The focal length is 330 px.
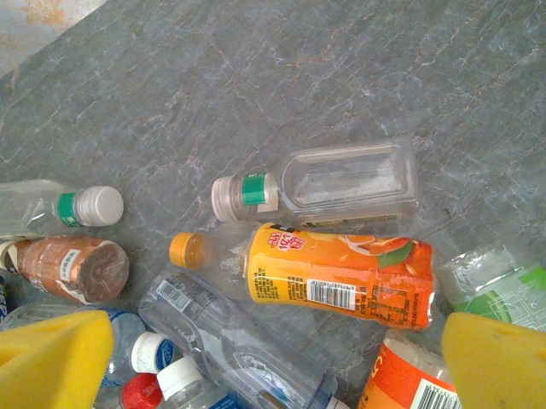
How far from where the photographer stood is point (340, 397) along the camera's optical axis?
25.8 centimetres

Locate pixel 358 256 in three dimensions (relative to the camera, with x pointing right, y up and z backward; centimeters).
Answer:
(5.5, -3.7, -22.4)

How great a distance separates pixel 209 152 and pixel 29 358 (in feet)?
0.972

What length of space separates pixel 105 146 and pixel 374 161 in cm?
31.4

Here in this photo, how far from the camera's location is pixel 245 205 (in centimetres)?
27.1

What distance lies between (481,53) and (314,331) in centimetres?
28.2

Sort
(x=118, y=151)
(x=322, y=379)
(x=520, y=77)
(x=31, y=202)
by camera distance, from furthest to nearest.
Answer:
(x=118, y=151), (x=31, y=202), (x=520, y=77), (x=322, y=379)

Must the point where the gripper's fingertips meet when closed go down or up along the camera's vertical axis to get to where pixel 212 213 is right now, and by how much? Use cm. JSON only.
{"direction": "up", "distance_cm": 2.4}

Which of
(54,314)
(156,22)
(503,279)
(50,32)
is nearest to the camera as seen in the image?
(503,279)

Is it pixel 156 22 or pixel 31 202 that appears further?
pixel 156 22

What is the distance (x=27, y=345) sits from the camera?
69 millimetres

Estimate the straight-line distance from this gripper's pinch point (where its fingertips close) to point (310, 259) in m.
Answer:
0.140

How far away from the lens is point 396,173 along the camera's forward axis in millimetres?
233

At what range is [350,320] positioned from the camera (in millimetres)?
269

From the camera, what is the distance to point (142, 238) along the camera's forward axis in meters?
0.345

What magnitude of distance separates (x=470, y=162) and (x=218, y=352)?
0.250 m

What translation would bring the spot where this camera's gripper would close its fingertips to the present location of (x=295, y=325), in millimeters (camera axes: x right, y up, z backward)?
(16, -69, -187)

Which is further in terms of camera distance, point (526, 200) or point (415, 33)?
point (415, 33)

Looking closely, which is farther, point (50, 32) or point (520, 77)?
point (50, 32)

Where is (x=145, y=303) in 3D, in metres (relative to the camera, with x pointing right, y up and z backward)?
(-0.105, -0.082, -0.266)

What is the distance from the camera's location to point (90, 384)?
83 millimetres

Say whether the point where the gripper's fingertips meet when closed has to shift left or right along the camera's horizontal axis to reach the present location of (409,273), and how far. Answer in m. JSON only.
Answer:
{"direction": "right", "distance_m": 0.083}

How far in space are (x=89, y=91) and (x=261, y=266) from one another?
1.144 feet

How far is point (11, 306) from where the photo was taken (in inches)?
14.61

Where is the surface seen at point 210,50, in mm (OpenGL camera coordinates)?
(-76, 174, -382)

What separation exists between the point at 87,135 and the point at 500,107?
1.437 feet

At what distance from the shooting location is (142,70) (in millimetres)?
406
